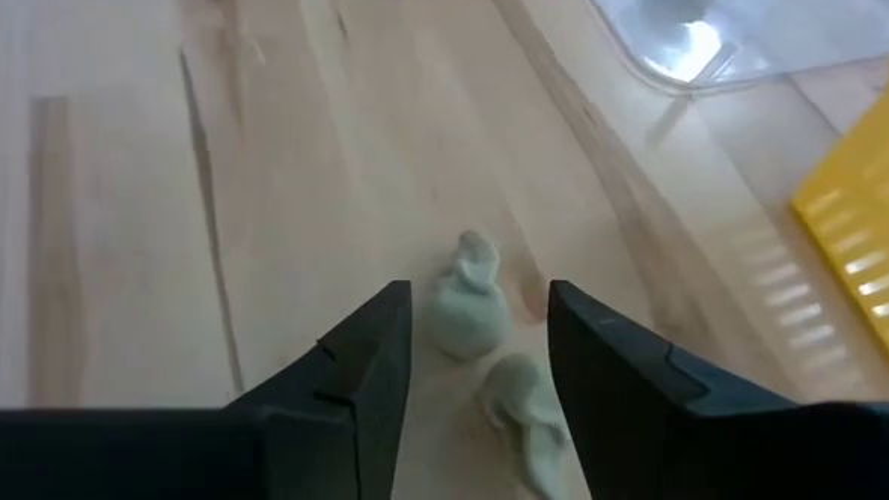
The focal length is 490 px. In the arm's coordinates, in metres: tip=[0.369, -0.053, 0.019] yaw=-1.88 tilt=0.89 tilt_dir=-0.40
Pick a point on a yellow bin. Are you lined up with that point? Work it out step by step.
Yellow bin: pixel (862, 196)
Spot straight below the gripper: (483, 323)
Error right in the picture ~ 0.112 m
Error up in the picture ~ 0.039 m
Picture right, in the arm's axes = (cos(yaw), sin(yaw)) = (cos(-1.88), sin(-1.88)) = (-0.304, -0.953)
Picture up, in the arm's axes = (-sin(yaw), cos(yaw)) = (0.953, -0.304)
Move = error right * picture right + error up * picture up = 0.112 * (-0.304, -0.953) + 0.039 * (0.953, -0.304) = (0.003, -0.119) m
New position = tip + move = (0.369, -0.053) + (0.003, -0.119) = (0.372, -0.172) m
Length of the move = sqrt(0.003**2 + (-0.119)**2) = 0.119 m
Lined up (within 0.02 m)? 0.119 >= 0.02, so no
